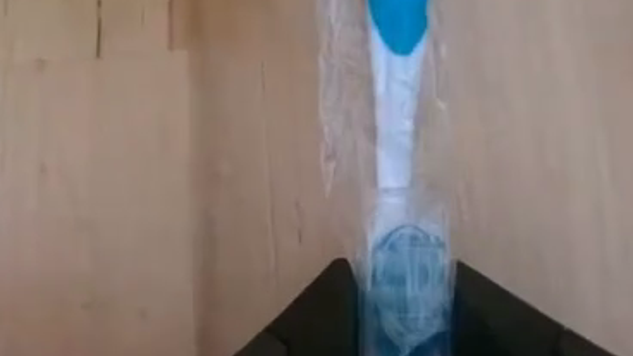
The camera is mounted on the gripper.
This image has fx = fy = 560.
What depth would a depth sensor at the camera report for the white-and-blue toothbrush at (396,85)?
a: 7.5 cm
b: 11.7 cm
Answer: b: 11.7 cm
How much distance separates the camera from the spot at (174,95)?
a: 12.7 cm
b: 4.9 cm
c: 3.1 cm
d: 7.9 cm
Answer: a: 12.7 cm
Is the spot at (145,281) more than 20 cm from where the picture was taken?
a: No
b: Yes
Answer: a: No
